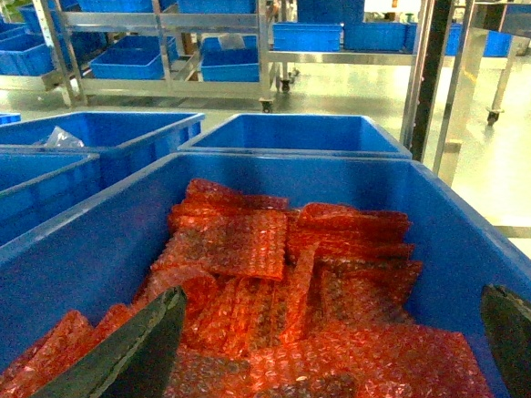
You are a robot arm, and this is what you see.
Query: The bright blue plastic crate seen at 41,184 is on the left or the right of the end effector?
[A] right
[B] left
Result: [B]
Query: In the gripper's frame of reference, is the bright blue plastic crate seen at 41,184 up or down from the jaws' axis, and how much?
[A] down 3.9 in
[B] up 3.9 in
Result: [A]
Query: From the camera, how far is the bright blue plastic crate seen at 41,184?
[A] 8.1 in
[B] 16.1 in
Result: [B]
